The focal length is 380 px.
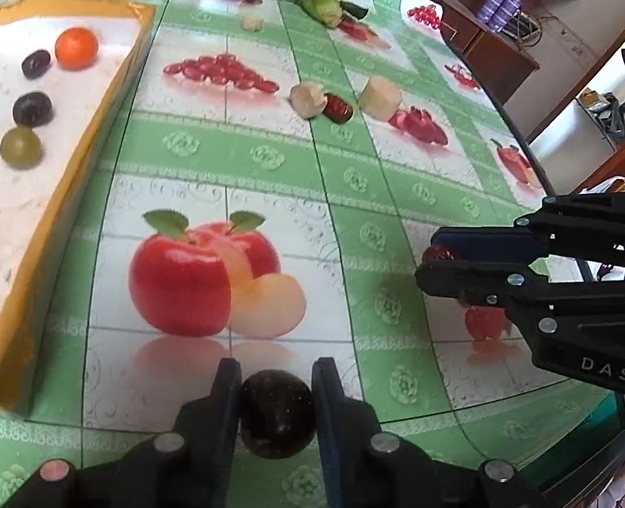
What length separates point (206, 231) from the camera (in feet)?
0.648

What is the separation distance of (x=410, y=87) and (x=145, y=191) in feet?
1.148

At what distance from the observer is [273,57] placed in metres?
0.327

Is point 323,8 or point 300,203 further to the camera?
point 323,8

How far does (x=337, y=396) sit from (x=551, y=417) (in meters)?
0.212

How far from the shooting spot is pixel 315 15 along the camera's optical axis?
420 mm

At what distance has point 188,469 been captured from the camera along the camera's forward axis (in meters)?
0.068

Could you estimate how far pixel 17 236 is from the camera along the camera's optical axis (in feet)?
0.483

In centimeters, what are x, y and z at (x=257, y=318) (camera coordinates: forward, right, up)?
(18.5, -2.7, -3.2)

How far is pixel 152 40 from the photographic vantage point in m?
0.275

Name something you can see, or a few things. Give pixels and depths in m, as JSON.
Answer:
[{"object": "yellow-rimmed tray", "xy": [70, 191], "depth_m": 0.129}, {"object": "dark plum", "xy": [278, 422], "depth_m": 0.101}]

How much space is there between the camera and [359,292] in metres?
0.221

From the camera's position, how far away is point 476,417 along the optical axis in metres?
0.203

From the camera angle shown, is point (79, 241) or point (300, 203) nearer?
point (79, 241)

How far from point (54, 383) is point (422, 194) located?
0.286m

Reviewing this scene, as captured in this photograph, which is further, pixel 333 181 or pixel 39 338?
pixel 333 181

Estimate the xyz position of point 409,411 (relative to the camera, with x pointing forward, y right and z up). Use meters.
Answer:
(0.191, 0.055, -0.085)

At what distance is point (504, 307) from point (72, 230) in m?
0.203
